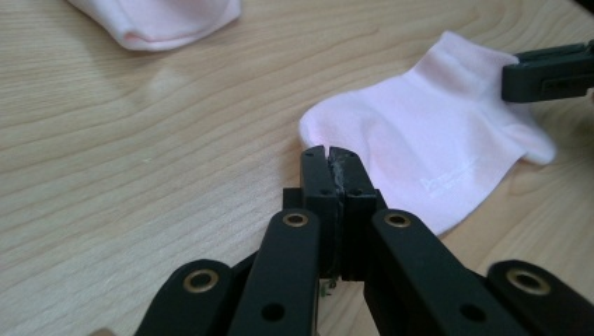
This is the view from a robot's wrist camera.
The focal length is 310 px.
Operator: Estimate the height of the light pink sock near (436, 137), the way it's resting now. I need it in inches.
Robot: Its top is 0.8 inches up.
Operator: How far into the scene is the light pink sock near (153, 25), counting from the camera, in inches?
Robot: I'd say 5.3 inches.
